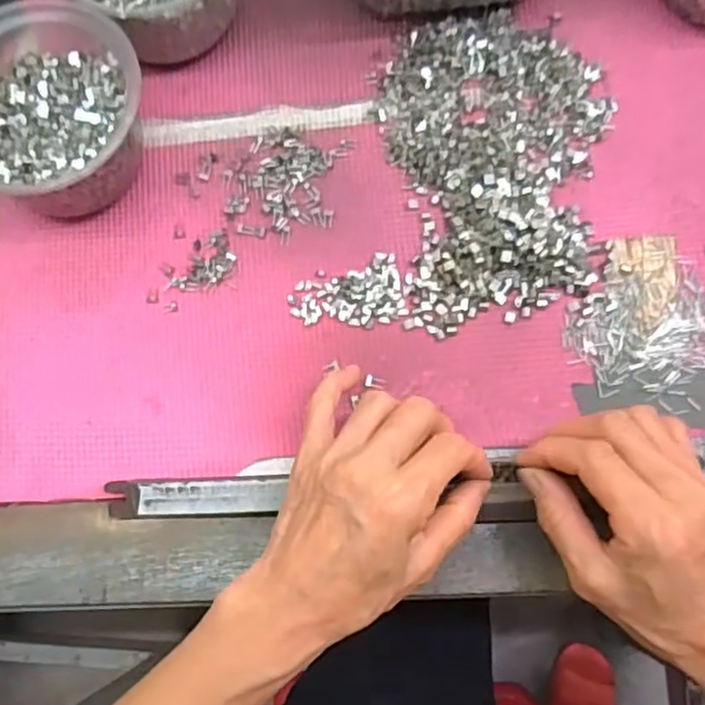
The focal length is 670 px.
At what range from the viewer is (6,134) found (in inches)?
15.95

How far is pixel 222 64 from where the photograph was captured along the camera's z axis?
458 mm

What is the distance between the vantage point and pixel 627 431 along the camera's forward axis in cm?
30.2

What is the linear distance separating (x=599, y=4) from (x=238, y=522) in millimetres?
384

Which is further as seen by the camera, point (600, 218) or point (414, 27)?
point (414, 27)

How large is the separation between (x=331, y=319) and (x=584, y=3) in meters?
0.255

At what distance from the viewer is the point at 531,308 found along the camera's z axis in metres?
0.389

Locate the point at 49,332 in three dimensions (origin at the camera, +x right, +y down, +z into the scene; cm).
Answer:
(-18.0, -0.8, 39.5)

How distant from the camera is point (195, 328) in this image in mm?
396

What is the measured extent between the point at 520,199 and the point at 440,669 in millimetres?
397

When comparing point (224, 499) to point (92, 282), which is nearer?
point (224, 499)

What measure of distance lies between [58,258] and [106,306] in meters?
0.045

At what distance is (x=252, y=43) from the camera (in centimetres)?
46.3

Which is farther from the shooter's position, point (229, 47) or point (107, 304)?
point (229, 47)

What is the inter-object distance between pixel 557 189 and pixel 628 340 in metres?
0.100

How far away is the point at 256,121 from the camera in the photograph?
442 mm

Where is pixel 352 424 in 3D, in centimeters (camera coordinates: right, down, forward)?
(0.0, 3.7, 31.6)

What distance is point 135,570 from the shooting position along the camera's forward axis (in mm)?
354

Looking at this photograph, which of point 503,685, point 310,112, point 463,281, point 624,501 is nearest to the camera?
point 624,501

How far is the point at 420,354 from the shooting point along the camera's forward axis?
38.5 cm

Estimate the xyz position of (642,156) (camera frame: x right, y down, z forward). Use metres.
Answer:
(0.169, -0.109, 0.423)

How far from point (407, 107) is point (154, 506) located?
283 millimetres

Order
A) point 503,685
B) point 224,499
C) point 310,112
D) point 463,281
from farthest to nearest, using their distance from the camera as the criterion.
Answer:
point 503,685 → point 310,112 → point 463,281 → point 224,499
